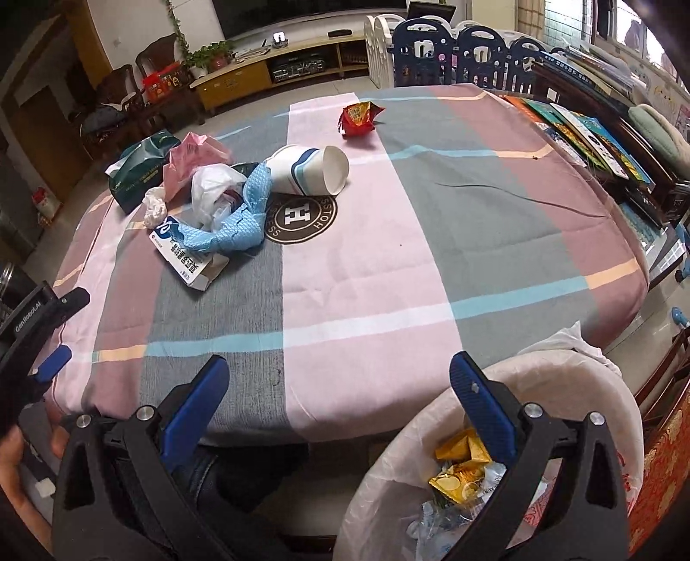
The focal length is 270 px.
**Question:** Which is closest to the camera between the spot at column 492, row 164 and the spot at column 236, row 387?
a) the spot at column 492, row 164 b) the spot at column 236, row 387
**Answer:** b)

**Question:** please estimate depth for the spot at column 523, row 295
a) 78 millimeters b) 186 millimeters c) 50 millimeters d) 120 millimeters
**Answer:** b)

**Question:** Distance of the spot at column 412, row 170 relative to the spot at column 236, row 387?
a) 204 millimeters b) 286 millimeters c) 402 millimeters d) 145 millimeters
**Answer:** b)

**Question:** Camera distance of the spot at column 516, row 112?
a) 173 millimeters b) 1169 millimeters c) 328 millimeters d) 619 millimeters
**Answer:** c)

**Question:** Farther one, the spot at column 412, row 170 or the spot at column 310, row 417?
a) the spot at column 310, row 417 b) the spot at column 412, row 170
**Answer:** b)

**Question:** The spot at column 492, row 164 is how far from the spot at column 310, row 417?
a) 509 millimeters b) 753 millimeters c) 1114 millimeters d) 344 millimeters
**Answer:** d)

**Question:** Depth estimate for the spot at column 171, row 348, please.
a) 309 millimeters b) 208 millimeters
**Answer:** b)

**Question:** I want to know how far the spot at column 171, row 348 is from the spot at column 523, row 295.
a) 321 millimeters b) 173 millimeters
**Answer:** a)

